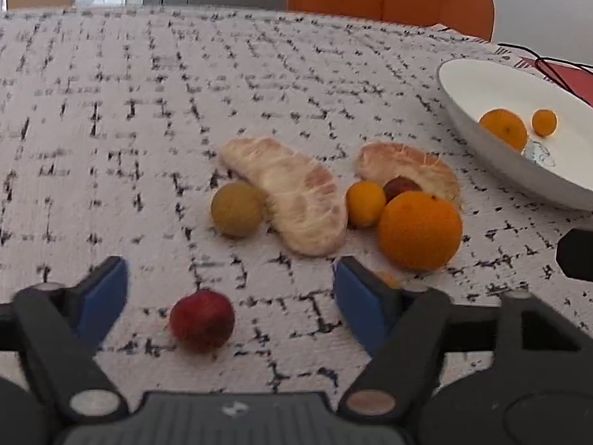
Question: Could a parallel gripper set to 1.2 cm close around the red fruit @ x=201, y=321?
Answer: no

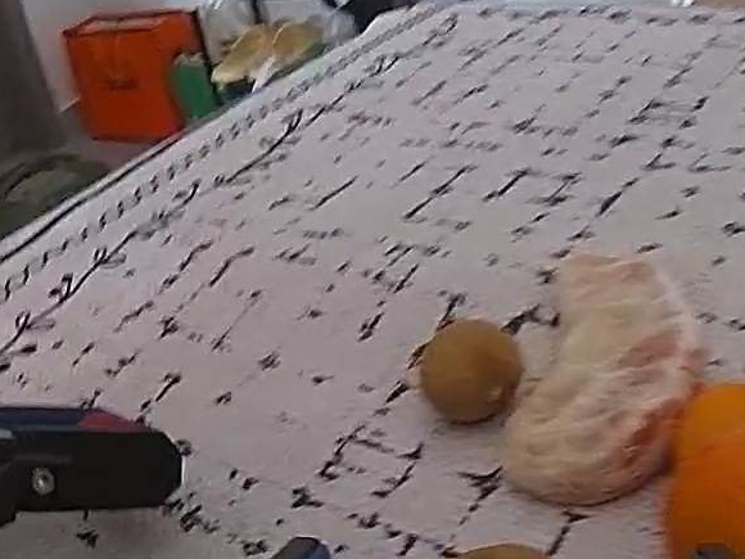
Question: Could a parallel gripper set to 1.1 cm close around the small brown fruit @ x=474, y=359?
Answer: no

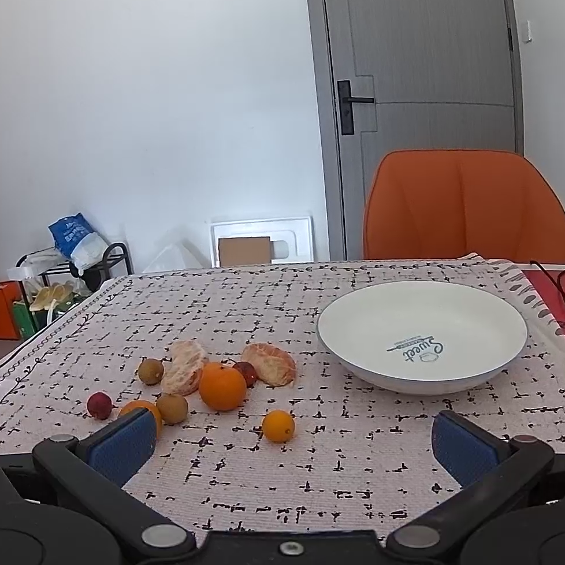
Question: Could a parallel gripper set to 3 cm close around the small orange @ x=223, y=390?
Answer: no

